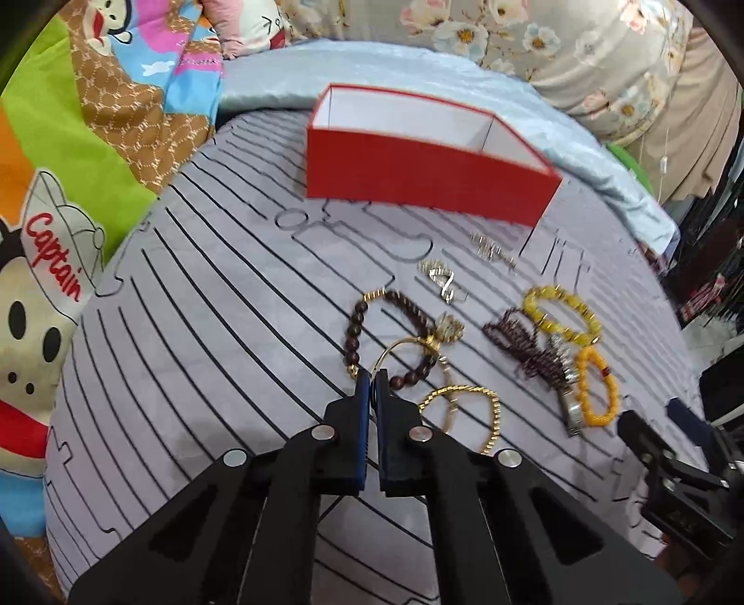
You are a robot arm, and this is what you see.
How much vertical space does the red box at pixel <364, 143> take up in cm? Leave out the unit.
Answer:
6.4
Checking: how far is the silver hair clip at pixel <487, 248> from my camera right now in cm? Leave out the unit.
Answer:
22.7
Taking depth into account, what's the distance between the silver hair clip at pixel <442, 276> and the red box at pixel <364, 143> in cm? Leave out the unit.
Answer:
11.5
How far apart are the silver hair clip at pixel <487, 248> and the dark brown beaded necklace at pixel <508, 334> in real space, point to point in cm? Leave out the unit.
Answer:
8.4
